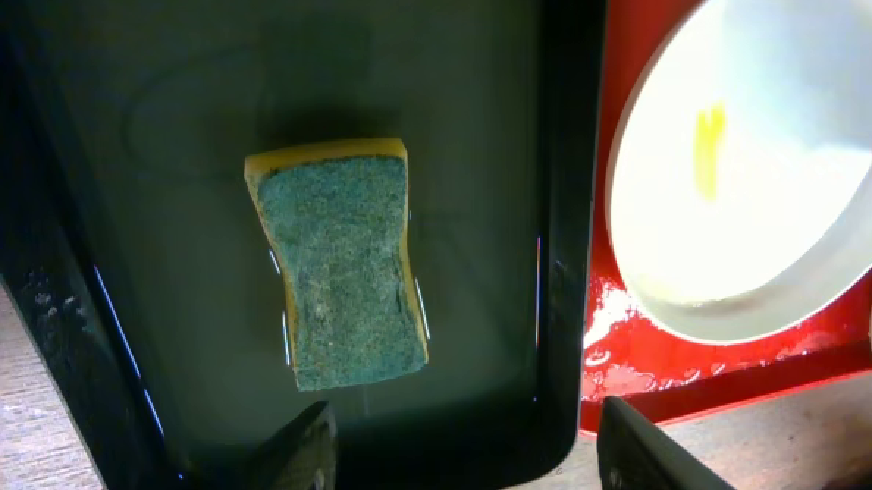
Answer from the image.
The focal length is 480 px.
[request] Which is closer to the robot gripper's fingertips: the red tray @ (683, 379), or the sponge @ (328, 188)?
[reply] sponge
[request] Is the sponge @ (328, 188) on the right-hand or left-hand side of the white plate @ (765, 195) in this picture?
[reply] left
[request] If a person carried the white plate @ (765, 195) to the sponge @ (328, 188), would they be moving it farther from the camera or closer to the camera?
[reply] closer
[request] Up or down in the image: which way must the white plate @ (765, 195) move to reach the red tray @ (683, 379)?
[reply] down
